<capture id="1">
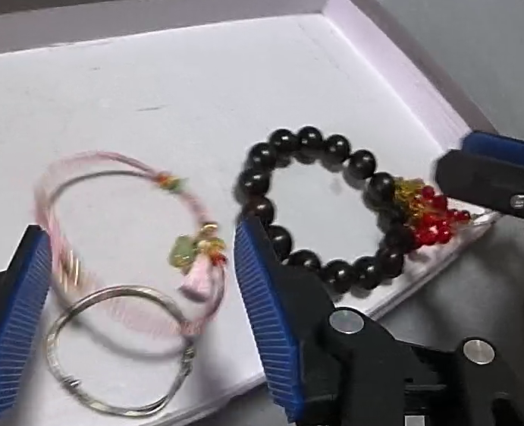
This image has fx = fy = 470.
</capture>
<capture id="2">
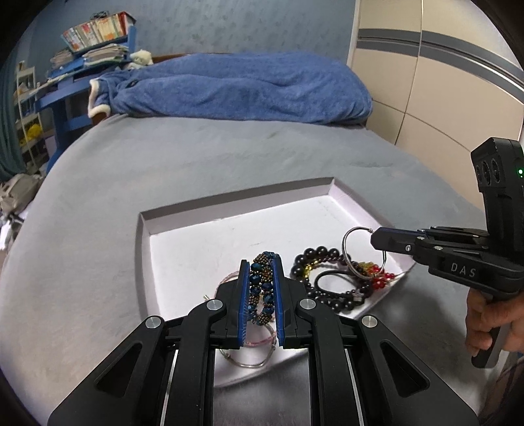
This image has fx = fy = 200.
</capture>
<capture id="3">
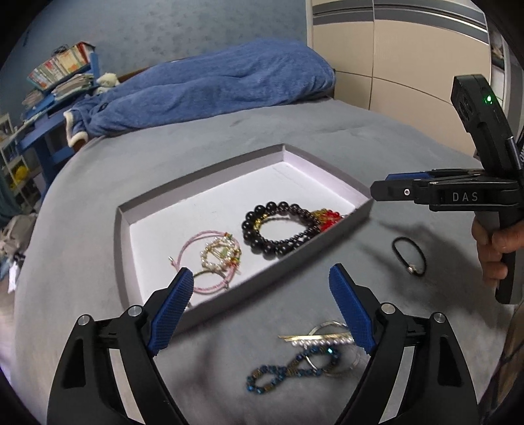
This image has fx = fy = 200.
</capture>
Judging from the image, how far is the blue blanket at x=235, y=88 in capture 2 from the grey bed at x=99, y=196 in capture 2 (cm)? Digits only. 72
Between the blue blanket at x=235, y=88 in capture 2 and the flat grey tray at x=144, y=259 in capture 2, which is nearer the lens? flat grey tray
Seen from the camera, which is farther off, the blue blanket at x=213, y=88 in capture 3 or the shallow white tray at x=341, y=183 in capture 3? blue blanket
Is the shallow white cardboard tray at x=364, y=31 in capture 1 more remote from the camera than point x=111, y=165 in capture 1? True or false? True.
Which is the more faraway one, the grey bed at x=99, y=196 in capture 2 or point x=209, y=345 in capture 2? grey bed at x=99, y=196 in capture 2
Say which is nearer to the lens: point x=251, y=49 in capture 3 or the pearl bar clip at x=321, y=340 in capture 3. pearl bar clip at x=321, y=340 in capture 3
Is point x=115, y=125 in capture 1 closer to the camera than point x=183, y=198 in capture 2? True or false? True.
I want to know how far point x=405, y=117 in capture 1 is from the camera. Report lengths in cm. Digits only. 28
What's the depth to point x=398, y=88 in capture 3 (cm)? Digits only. 93
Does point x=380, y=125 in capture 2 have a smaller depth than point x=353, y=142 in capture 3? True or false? False.
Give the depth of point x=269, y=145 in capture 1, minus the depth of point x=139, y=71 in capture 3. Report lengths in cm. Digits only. -82
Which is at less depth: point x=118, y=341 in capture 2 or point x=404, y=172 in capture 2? point x=118, y=341 in capture 2
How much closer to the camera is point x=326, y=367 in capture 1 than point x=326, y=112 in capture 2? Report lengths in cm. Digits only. 73
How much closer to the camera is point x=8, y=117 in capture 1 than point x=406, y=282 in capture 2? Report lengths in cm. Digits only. 3
